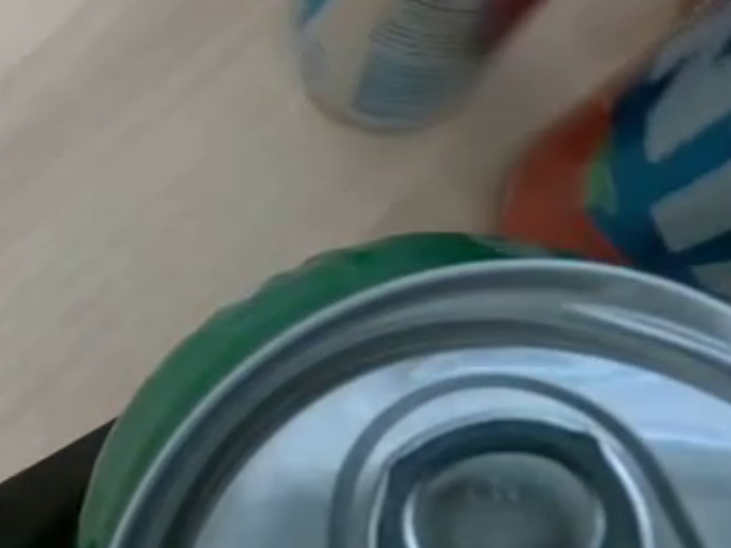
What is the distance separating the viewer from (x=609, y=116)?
4.89 inches

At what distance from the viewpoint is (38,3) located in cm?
21.6

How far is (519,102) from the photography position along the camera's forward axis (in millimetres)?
184

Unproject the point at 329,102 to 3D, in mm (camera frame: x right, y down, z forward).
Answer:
(-9, -42, 168)

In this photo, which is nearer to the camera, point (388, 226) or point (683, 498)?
point (683, 498)

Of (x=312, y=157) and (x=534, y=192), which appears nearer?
(x=534, y=192)

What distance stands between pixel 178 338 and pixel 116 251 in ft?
0.087

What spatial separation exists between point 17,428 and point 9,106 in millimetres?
80

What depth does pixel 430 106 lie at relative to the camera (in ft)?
0.532

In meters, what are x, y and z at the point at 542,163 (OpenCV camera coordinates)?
(0.038, -0.024, 0.151)

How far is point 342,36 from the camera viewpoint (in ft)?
0.448

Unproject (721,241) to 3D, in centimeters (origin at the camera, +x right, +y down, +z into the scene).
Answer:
(4.9, -0.4, 9.8)

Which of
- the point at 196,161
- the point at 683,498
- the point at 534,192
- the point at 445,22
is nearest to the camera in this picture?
the point at 683,498

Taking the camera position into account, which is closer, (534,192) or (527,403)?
(527,403)

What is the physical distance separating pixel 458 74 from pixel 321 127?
0.144 feet

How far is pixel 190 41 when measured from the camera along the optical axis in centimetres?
17.4

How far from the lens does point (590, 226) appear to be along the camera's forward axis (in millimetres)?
127

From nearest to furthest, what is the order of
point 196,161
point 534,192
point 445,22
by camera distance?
point 445,22 → point 534,192 → point 196,161

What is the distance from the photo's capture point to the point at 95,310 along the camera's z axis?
0.539 feet

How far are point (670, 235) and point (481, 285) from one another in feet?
0.204

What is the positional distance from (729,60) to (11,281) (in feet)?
0.506

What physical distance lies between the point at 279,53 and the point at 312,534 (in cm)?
14.8

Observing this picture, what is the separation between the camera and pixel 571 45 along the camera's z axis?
18.7 centimetres
